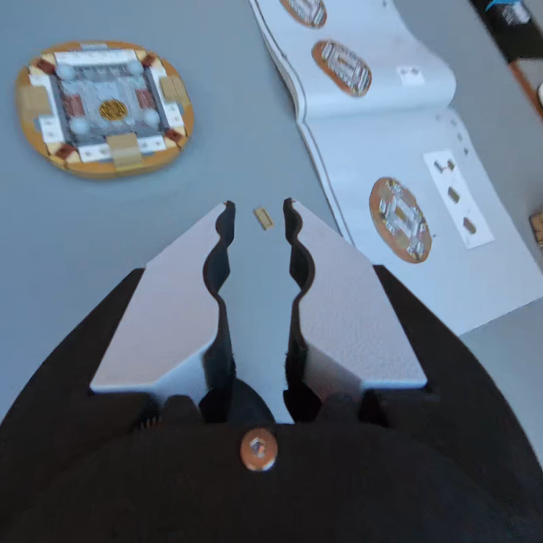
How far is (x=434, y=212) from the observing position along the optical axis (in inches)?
10.41

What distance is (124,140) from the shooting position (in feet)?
0.565

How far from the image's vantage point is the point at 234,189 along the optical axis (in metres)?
0.216

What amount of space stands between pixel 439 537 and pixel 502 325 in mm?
264

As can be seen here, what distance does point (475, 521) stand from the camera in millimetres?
48

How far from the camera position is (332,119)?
255mm

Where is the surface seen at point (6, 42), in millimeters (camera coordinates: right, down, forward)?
(-179, -155, 187)

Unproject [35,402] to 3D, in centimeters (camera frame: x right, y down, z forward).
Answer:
(-4.6, 2.4, 6.3)

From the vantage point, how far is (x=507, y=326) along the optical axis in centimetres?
25.9

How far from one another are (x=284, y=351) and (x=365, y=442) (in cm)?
14.9

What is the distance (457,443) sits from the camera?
0.060m

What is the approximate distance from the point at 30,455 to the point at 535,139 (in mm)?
464

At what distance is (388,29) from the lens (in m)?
0.305

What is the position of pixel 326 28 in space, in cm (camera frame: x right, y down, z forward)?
(5.5, -24.0, 27.8)

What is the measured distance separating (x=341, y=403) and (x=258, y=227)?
163 mm

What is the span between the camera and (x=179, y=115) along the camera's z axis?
7.70 inches

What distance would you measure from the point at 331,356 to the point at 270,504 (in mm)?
30
